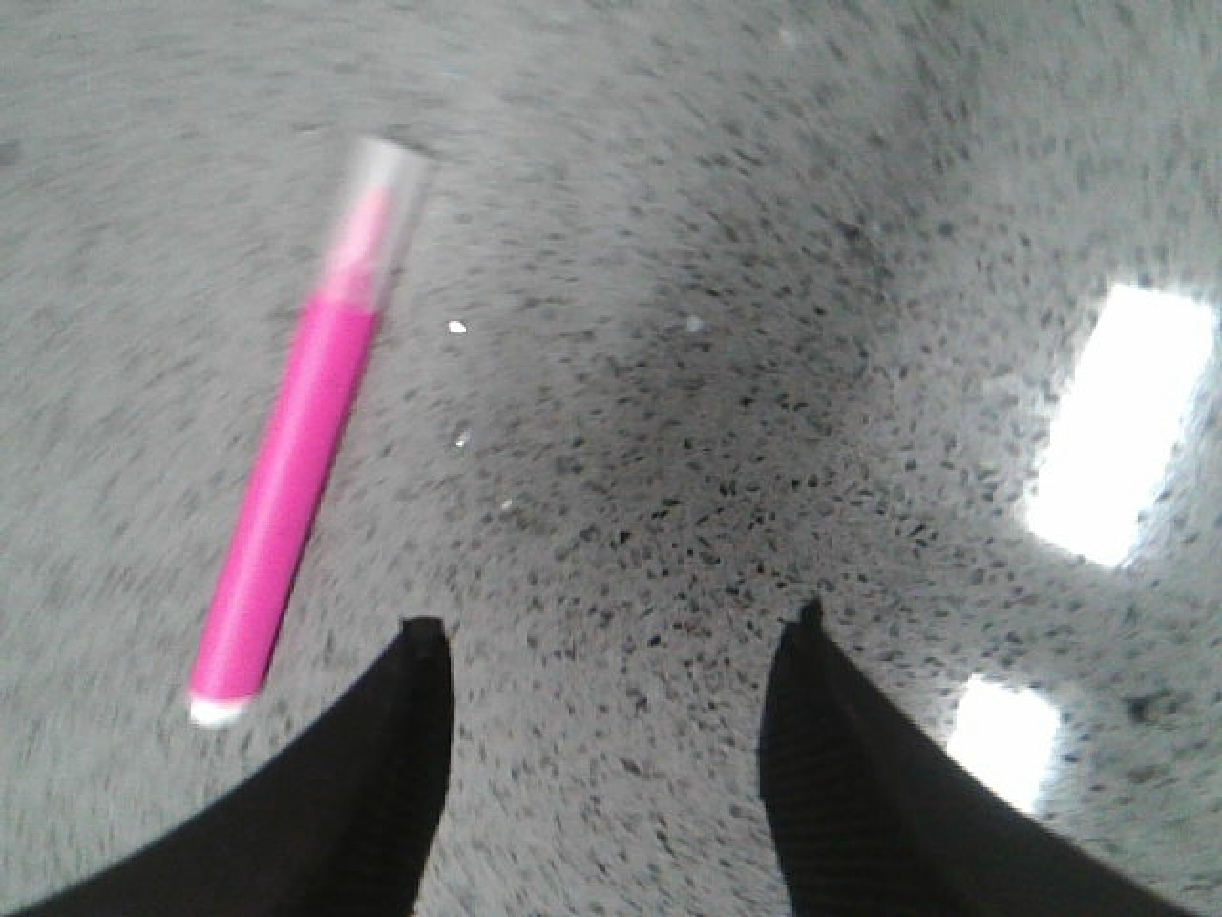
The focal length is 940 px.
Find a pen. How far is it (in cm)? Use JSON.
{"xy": [379, 205], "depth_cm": 21.0}
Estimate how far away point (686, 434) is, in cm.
19.0
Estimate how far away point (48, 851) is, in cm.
25.5
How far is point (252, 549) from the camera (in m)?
0.209
